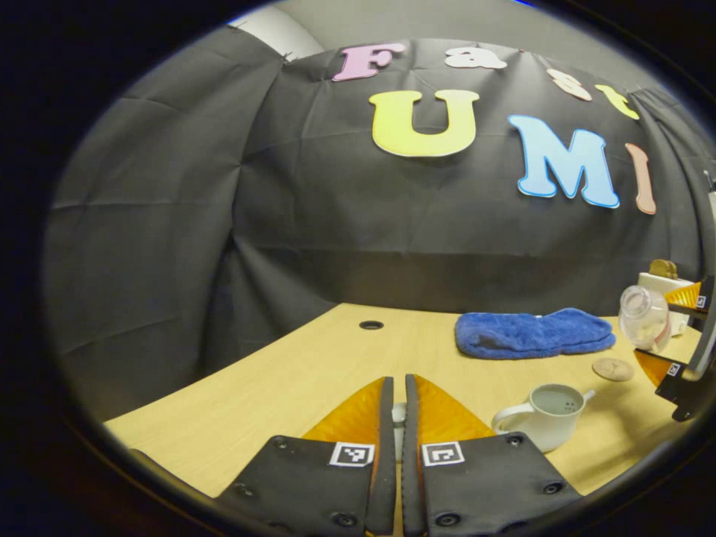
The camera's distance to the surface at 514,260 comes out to 20.9 inches.
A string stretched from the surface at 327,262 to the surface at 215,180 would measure 20.0 inches.
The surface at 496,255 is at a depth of 21.5 inches.
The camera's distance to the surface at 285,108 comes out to 26.7 inches.
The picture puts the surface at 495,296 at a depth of 22.2 inches.
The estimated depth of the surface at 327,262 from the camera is 27.0 inches.
